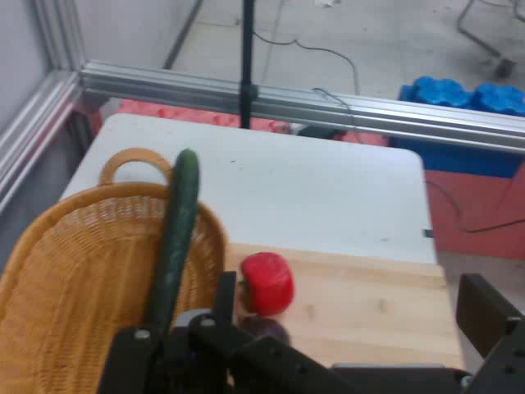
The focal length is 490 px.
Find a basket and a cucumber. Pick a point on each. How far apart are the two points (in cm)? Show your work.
Basket: at (75, 283), depth: about 62.9 cm
Cucumber: at (181, 209), depth: about 59.7 cm
Offset across the image: about 16.6 cm
Depth offset = 62.9 - 59.7 = 3.2 cm
Distance = sqrt(offset across the image^2 + depth offset^2) = sqrt(16.6^2 + 3.2^2) = 16.9 cm
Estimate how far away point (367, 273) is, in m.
0.68
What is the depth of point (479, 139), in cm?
99.0
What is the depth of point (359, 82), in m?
2.53
